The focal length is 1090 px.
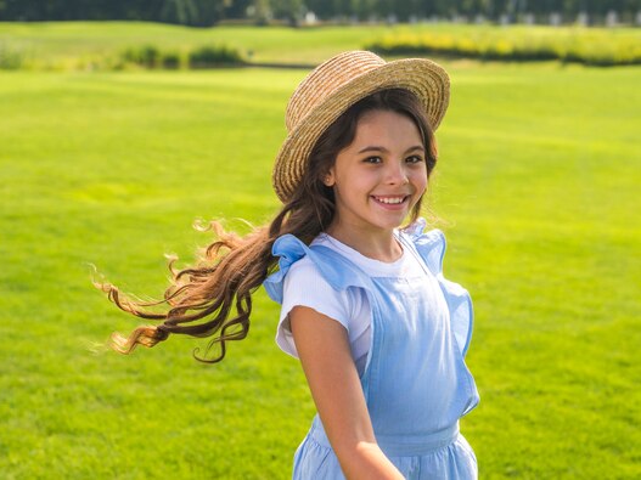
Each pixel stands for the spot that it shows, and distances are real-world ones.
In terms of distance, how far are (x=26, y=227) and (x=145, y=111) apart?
27.6 feet

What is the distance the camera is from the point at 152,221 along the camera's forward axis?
8.31m

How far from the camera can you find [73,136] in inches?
513

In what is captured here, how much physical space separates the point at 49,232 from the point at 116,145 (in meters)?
4.84

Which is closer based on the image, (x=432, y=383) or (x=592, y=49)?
(x=432, y=383)

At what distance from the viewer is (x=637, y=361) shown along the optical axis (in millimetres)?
5296

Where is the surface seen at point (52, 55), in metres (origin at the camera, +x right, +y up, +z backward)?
(-9.79, 6.76, -39.95)

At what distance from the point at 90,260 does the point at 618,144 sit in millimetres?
9092

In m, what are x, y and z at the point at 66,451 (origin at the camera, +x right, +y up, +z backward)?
(-0.96, -0.80, -4.11)

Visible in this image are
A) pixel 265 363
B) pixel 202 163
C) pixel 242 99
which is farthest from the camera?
pixel 242 99

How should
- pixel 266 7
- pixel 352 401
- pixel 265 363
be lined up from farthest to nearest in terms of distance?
1. pixel 266 7
2. pixel 265 363
3. pixel 352 401

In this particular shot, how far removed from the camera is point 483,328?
5.78 m

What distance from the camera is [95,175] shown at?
10359 millimetres

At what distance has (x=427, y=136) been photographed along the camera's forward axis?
2.31 metres

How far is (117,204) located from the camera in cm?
903

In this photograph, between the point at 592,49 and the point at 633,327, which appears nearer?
the point at 633,327

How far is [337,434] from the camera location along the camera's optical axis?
77.5 inches

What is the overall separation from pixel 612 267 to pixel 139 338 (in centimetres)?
530

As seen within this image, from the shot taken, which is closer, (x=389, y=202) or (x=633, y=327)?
(x=389, y=202)

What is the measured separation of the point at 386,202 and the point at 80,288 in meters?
4.42

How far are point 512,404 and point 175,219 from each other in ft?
14.2

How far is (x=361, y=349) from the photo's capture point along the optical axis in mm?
2150

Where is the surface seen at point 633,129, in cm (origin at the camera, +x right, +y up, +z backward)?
(458, 162, -1591)
